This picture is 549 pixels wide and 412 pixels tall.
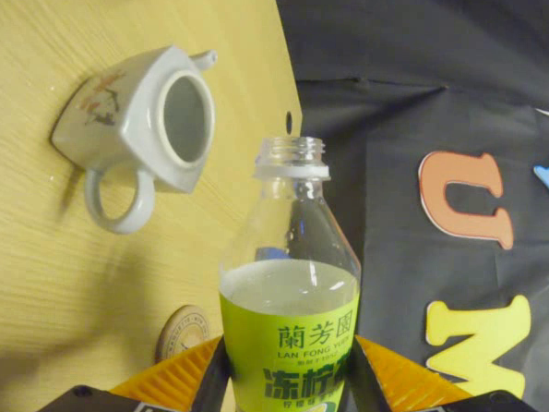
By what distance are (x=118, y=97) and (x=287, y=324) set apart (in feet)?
0.443

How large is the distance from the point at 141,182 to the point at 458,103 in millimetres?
1172

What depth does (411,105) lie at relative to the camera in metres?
0.918

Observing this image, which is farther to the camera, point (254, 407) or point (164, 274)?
point (164, 274)

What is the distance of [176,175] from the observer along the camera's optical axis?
149 mm

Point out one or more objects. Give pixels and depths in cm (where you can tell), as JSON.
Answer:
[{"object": "round coaster", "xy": [182, 332], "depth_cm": 26.4}, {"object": "water bottle", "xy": [291, 315]}]

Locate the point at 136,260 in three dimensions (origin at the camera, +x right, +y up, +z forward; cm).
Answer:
(-11.5, -5.1, 22.3)

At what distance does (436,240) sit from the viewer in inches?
25.85

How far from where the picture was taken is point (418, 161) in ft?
2.581

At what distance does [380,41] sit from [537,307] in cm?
107.7

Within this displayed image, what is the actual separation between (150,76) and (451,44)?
1113 millimetres

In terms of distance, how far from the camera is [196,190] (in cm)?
32.7

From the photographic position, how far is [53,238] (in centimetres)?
14.3

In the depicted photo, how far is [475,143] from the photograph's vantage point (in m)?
0.810

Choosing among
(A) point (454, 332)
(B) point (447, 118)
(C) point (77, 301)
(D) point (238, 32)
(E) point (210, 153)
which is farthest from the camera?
(B) point (447, 118)

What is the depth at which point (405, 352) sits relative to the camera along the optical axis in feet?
1.715

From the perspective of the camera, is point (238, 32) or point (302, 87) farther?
point (302, 87)

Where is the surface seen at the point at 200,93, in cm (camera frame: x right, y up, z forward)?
(-4.8, 8.0, 17.2)
